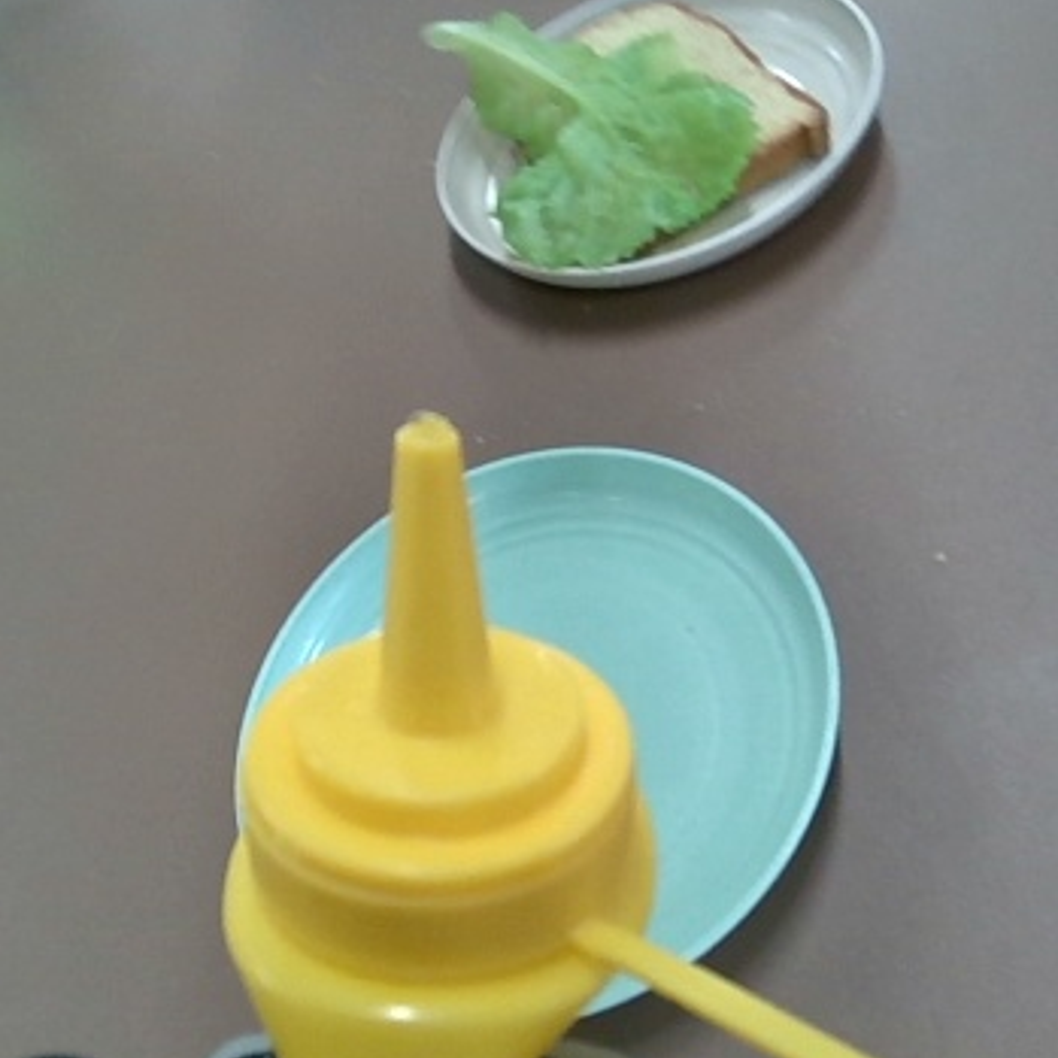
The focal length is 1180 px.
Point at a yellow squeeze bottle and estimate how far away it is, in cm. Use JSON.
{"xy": [447, 816], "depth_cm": 11.0}
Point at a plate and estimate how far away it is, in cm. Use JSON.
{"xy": [629, 559], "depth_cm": 40.4}
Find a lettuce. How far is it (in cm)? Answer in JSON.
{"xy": [635, 143], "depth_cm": 47.9}
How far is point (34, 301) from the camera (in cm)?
64.4
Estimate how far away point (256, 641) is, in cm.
45.4
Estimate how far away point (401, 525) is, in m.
0.12
